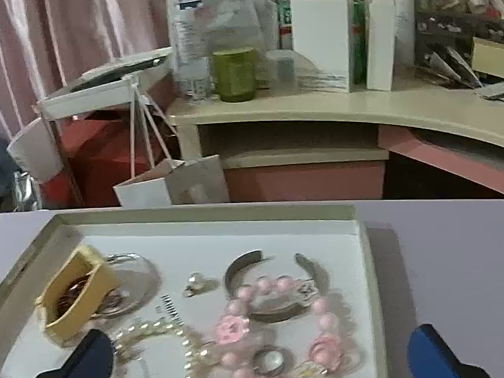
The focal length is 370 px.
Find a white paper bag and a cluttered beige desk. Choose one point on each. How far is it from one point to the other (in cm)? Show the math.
White paper bag: pixel (172, 185), depth ≈ 61.3 cm
Cluttered beige desk: pixel (382, 107), depth ≈ 59.8 cm
Gap in the image plane ≈ 38.7 cm
Depth gap = 61.3 − 59.8 = 1.5 cm
Total distance = √(gap in the image plane² + depth gap²) = √(38.7² + 1.5²) = 38.7 cm
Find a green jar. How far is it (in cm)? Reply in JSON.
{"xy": [235, 74], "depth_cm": 62.5}
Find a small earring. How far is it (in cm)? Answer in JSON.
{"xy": [196, 282], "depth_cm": 27.3}
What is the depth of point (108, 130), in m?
0.744
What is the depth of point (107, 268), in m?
0.264
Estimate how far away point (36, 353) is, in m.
0.234
